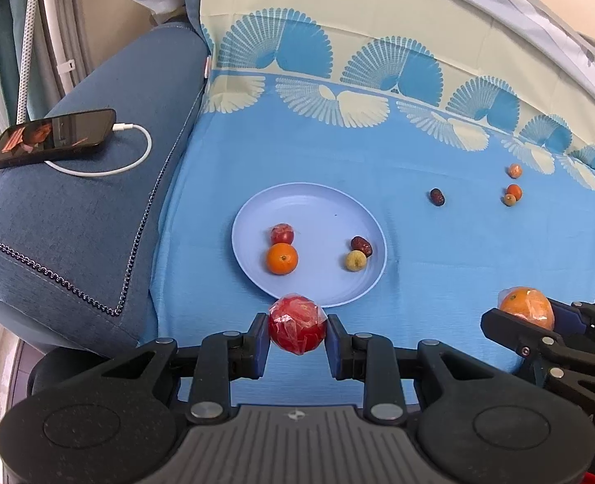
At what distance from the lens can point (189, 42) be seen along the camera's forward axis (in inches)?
20.78

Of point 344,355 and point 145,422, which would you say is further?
point 344,355

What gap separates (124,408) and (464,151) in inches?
30.21

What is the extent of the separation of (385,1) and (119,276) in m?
0.758

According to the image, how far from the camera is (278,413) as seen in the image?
60 mm

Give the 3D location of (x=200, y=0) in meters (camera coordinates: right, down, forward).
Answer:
(-0.224, -0.557, 0.515)

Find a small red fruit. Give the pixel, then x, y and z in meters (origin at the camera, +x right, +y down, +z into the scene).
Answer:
(283,232), at (-0.018, -0.012, 0.388)

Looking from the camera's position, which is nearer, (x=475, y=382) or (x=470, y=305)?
(x=475, y=382)

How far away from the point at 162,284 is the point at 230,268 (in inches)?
3.46

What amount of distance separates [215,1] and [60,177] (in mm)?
567

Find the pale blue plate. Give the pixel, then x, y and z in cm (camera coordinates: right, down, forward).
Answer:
(329, 206), at (4.7, -5.3, 45.6)

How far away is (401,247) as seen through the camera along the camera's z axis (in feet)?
1.428

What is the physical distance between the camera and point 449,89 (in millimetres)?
680

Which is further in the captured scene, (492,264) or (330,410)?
(492,264)

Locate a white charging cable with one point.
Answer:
(148,151)

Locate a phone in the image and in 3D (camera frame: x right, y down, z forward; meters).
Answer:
(52, 136), at (-0.268, -0.117, 0.240)

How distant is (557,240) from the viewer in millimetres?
505

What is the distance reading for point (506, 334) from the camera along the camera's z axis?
0.142m

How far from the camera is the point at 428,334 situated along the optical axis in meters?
0.353

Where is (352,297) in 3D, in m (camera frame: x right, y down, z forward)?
(0.066, 0.066, 0.358)

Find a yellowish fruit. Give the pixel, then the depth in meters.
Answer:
[355, 260], 0.385 meters

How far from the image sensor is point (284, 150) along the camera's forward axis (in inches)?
21.42
